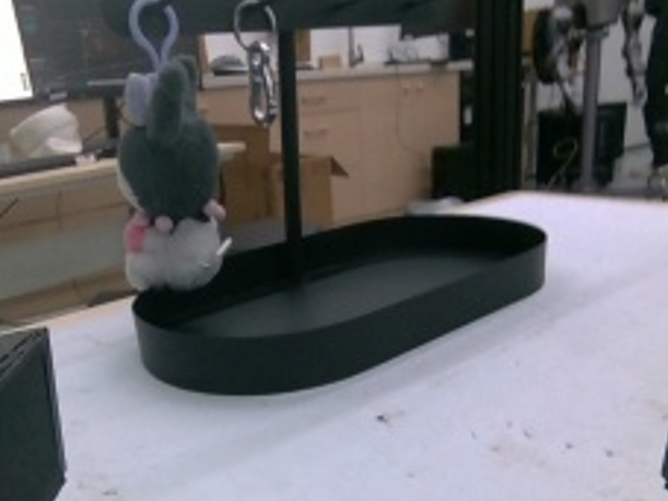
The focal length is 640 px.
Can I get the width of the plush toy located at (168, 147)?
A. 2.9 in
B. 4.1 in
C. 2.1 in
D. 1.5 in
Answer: C
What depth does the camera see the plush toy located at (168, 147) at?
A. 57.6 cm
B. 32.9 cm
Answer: B
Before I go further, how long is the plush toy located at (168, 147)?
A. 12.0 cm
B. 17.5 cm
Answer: A
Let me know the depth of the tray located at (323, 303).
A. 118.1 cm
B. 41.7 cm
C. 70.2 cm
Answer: B
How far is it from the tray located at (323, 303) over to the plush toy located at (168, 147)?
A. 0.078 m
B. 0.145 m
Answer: B
